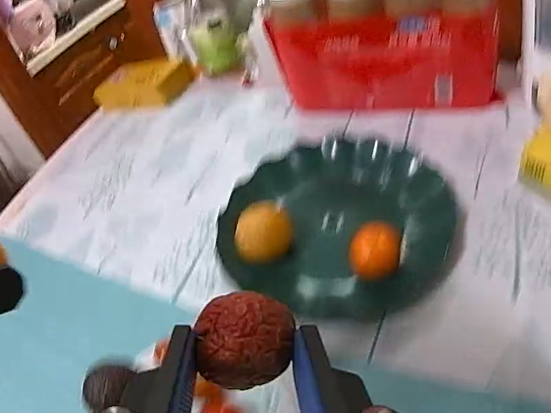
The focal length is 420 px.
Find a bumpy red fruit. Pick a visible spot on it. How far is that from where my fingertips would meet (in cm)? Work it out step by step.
Where the fingertips would meet: pixel (247, 343), depth ≈ 12.9 cm
Bumpy red fruit: pixel (244, 330), depth ≈ 11.4 cm
Forward = object depth − fingertip depth = 11.4 − 12.9 = -1.5 cm
Right of the fingertips ≈ -0.1 cm
Down from the fingertips ≈ -0.8 cm
Distance = √(forward² + right² + down²) = √((-1.5)² + (-0.1)² + (-0.8)²) = 1.7 cm
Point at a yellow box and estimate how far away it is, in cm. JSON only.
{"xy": [141, 84], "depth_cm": 72.7}
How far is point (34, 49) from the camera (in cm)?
138.4
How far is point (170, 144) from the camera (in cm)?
63.2
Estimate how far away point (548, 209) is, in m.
0.35
